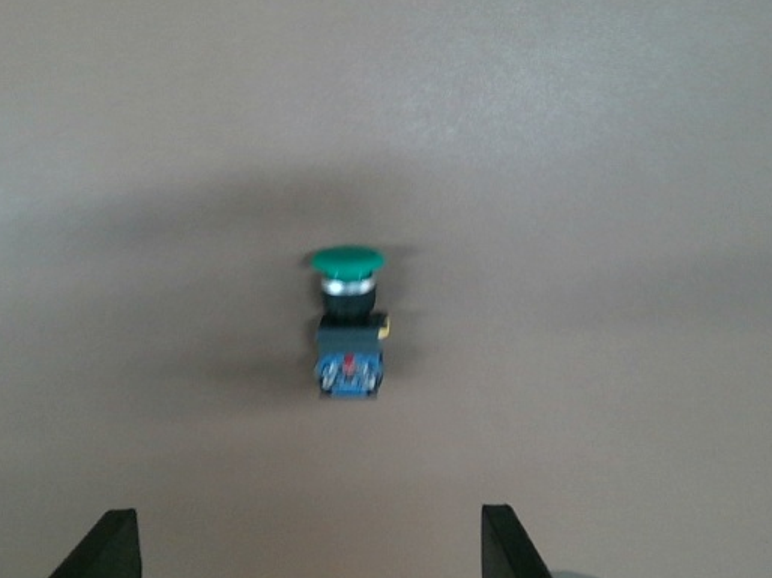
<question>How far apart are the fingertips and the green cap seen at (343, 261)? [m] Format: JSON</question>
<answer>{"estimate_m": 0.16}</answer>
